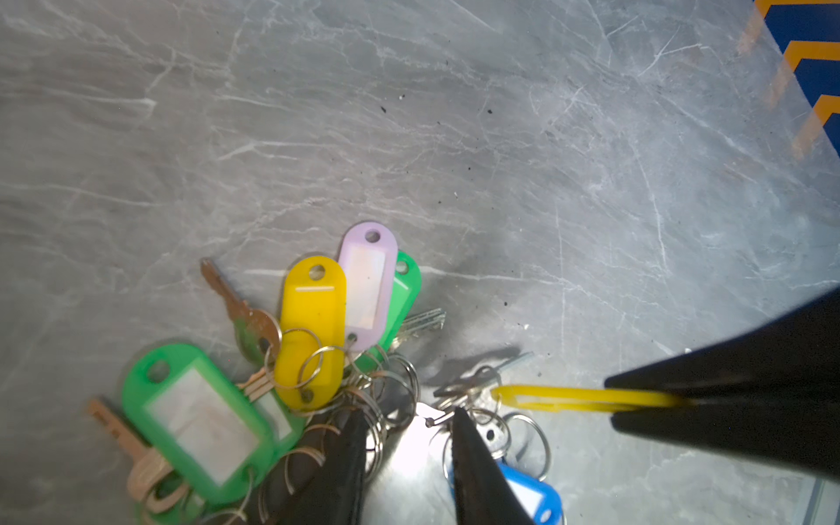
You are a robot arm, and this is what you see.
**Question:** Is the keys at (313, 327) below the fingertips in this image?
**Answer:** No.

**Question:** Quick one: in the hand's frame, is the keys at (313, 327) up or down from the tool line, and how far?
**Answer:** 0.021 metres up.

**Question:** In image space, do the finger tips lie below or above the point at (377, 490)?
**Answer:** Above.

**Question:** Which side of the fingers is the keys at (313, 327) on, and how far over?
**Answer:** 0.032 metres to the left.

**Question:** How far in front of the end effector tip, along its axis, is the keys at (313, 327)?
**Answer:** 0.020 metres.

